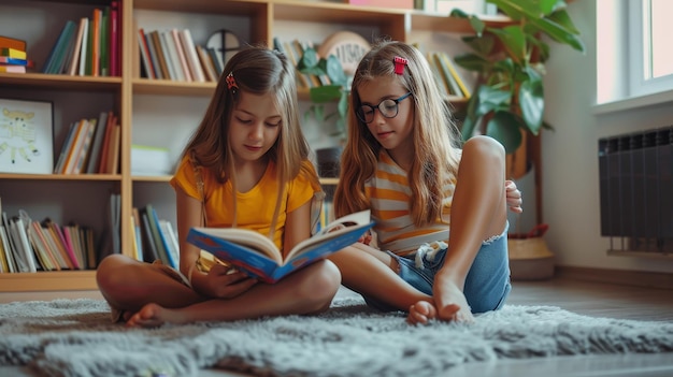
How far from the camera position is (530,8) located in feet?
10.4

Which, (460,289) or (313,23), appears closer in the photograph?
(460,289)

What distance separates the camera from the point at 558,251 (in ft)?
11.1

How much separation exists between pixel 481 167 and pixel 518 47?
1.96 m

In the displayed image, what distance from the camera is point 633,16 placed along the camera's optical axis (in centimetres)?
309

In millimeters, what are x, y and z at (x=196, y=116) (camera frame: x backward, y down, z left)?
(-3361, -320, 623)

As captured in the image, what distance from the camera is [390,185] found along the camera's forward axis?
1776mm

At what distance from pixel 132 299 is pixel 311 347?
1.64 feet

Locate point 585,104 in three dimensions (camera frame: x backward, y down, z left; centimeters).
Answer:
(-321, -36, -105)

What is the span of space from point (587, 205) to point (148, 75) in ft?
6.24

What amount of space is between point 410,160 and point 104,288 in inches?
29.7

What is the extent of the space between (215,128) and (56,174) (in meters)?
1.51

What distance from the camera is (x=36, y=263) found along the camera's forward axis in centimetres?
296

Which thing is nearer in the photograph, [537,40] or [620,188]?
[620,188]

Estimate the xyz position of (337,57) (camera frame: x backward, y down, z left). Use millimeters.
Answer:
(-3348, -580, -2)

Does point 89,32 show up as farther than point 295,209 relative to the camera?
Yes

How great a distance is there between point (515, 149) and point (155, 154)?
5.03 ft

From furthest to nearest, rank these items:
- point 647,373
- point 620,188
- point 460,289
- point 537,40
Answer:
point 537,40 > point 620,188 > point 460,289 > point 647,373

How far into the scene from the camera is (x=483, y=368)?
107cm

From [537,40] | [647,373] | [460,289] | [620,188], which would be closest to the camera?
[647,373]

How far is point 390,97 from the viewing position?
1749 mm

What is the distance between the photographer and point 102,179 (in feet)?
10.3

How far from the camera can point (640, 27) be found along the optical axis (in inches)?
120
